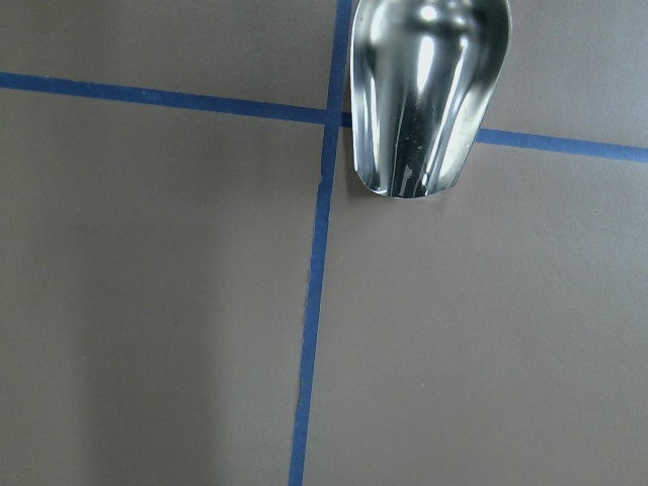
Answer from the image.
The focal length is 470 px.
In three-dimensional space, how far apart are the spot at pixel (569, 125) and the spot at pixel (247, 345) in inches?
approx. 10.8 inches
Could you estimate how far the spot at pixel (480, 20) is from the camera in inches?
approx. 11.1 inches
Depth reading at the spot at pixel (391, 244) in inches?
approx. 12.8 inches
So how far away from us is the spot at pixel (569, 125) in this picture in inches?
approx. 13.0 inches
